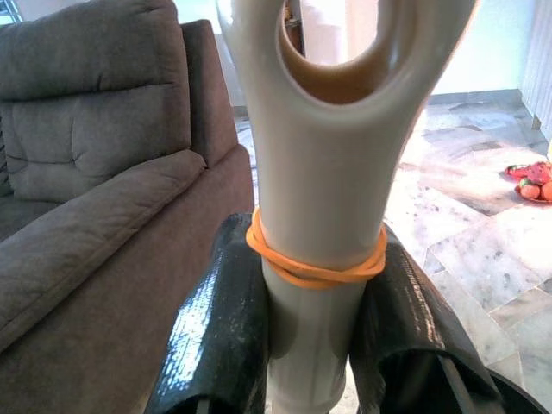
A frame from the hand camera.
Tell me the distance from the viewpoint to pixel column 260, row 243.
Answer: about 6.4 centimeters
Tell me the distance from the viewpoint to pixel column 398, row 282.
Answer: about 6.5 centimeters
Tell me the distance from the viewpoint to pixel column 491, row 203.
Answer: about 141.6 centimeters
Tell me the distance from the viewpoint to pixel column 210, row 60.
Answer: about 99.6 centimeters
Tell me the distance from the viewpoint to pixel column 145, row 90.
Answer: about 88.5 centimeters
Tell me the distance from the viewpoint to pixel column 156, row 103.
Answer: about 88.7 centimeters
